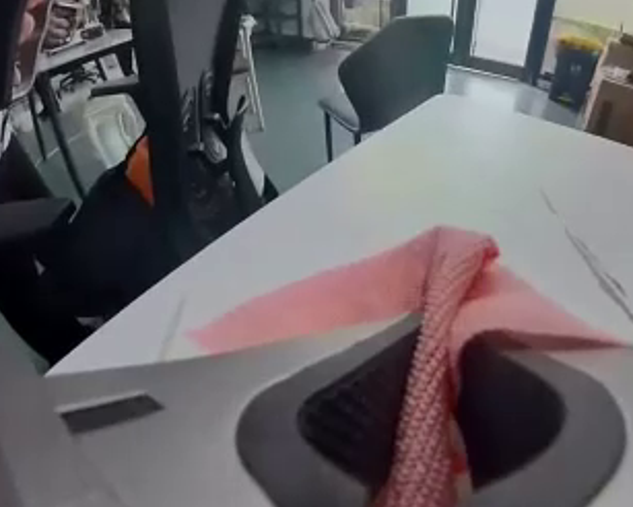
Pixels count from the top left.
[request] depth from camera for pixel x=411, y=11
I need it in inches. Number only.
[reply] 98.9
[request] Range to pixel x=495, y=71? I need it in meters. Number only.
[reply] 2.375
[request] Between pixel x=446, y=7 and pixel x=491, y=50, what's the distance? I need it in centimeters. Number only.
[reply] 66.2
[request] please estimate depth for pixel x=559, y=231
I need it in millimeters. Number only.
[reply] 210
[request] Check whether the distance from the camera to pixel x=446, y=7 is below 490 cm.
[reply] Yes.
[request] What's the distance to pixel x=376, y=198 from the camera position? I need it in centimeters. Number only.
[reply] 27.8
